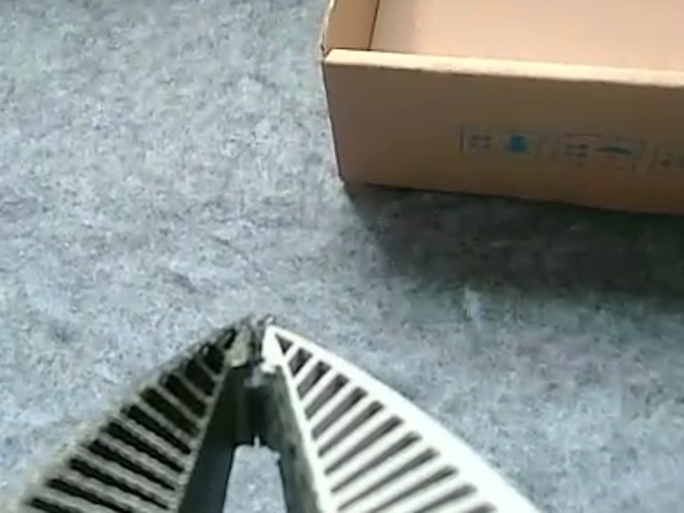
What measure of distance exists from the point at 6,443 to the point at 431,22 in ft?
0.566

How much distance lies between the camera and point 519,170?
0.205 metres

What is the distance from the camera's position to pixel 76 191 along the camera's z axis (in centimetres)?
23.5

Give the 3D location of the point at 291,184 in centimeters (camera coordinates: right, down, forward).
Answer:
(-1.5, -2.1, 22.9)

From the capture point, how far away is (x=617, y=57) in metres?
0.236

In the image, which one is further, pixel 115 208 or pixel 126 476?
pixel 115 208

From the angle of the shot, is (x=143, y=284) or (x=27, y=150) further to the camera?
(x=27, y=150)

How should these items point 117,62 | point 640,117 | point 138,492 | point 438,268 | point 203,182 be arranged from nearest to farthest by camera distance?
1. point 138,492
2. point 640,117
3. point 438,268
4. point 203,182
5. point 117,62

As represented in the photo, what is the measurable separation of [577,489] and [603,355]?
0.033 m

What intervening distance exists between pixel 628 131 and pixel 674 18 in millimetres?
79

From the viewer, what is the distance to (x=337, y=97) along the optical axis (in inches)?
7.45

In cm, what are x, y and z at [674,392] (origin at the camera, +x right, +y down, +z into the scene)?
(7.7, 3.1, 19.1)

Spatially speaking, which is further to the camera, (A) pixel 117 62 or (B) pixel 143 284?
(A) pixel 117 62

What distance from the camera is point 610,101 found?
6.92 inches

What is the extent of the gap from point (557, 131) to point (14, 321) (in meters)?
0.151

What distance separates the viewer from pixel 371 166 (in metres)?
0.214

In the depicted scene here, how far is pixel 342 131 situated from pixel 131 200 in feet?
0.233

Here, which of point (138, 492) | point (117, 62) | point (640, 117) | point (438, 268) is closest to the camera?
point (138, 492)

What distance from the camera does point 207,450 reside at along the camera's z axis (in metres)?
0.106

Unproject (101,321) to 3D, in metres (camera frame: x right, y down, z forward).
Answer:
(-0.065, 0.018, 0.214)

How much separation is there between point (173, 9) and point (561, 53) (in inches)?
5.07

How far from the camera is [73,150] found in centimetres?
24.3

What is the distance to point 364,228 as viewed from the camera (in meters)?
0.219
